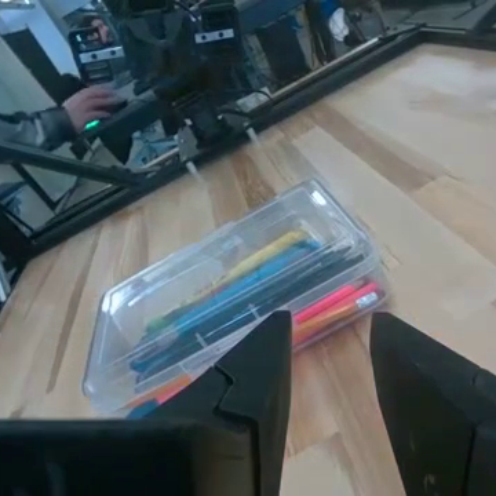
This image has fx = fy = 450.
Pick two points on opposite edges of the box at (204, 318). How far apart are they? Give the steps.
Physical span ~ 21.7 cm
Edges: (82, 386), (364, 231)
Span in pixels = sqrt((364 - 82)**2 + (386 - 231)**2) = 322 px
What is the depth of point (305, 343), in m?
0.299
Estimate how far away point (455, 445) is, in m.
0.064
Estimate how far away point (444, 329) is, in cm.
26.1
